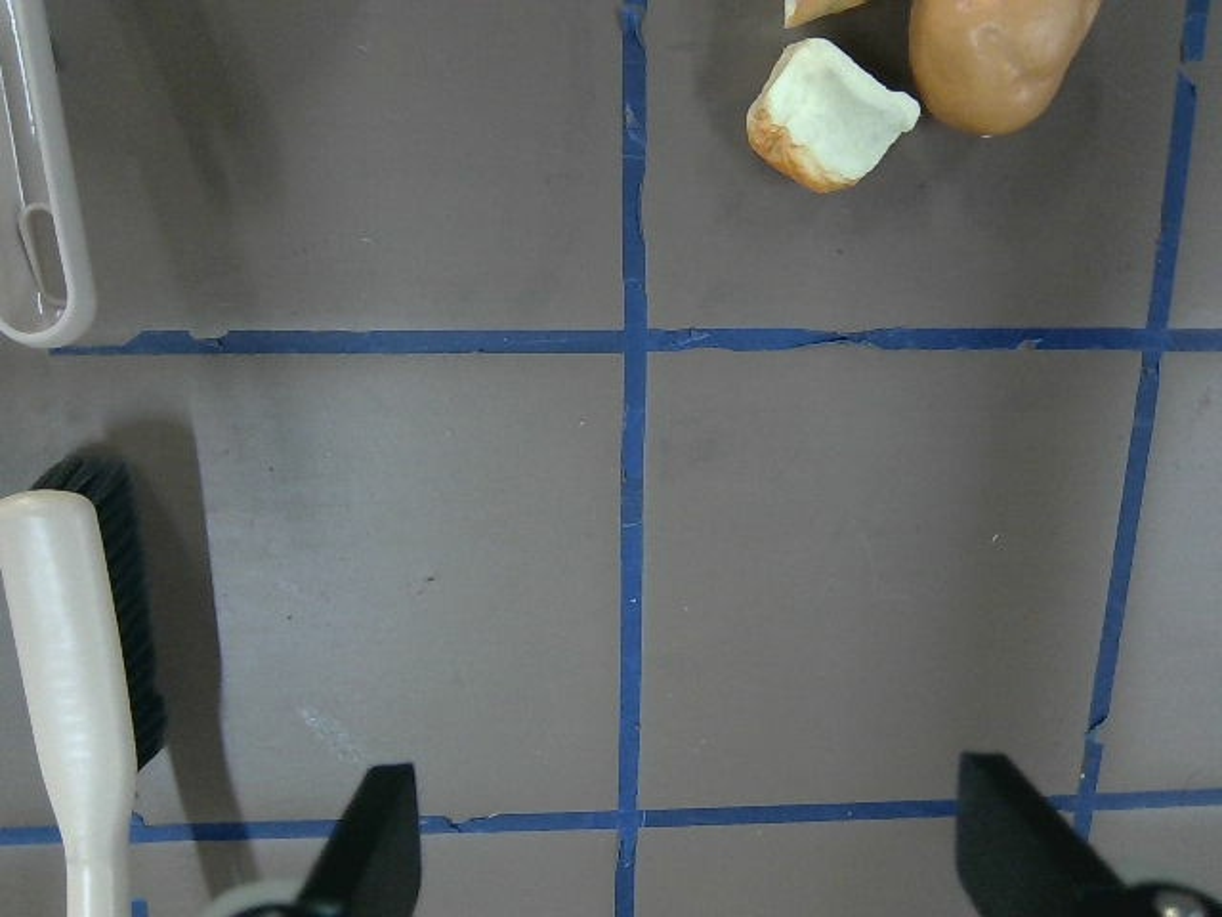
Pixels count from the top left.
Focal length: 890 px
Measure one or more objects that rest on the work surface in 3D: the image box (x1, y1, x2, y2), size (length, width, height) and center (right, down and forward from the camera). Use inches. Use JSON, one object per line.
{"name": "white bread piece", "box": [747, 38, 920, 193], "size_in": [2.2, 1.9, 1.3], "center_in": [3.3, -5.3, 14.1]}

